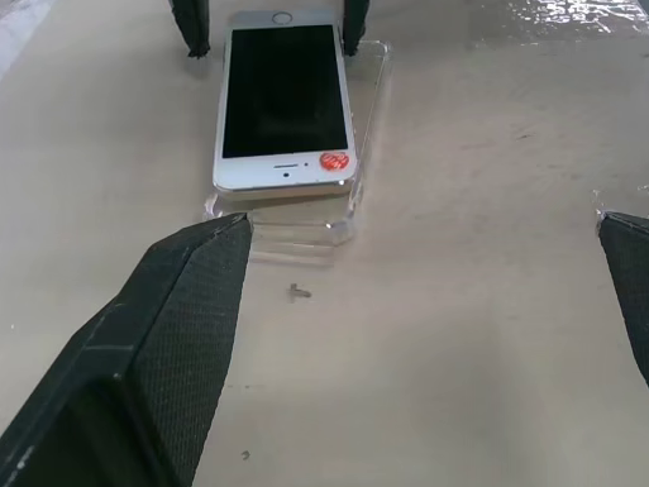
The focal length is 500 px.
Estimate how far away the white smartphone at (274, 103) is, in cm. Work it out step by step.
Physical size ~ 5.4 cm
Opposite edges: (219, 105), (348, 102)
Apparent size = sqrt((348 - 219)**2 + (105 - 102)**2) = 129 px
Distance from the camera = focal length * physical size / apparent size = 500 * 5.4 / 129 = 20.9 cm
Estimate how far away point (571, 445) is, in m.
0.124
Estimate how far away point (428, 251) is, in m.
0.171
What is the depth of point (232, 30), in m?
0.239
